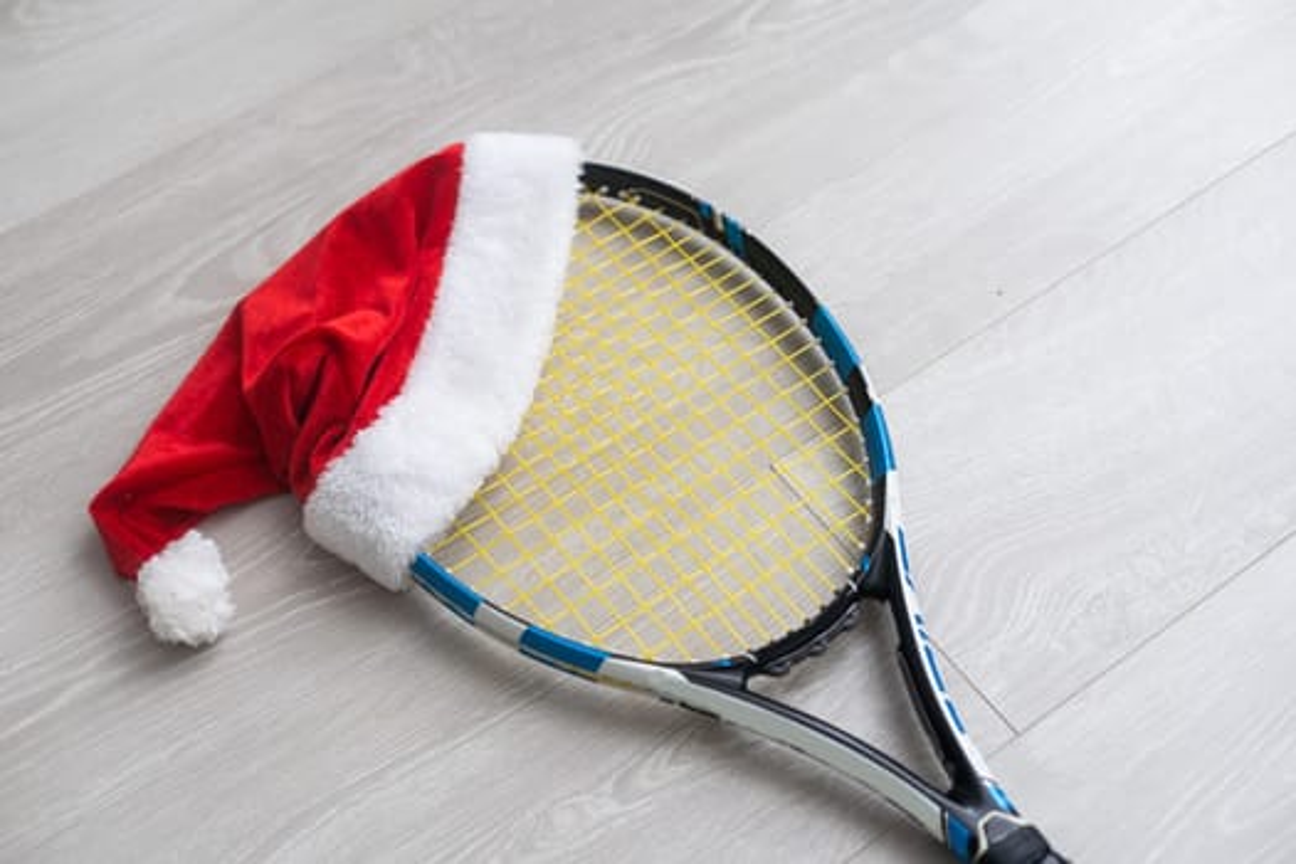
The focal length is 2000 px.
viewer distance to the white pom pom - 1.091 m
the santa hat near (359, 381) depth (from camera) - 1.107 m
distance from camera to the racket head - 1.140 m
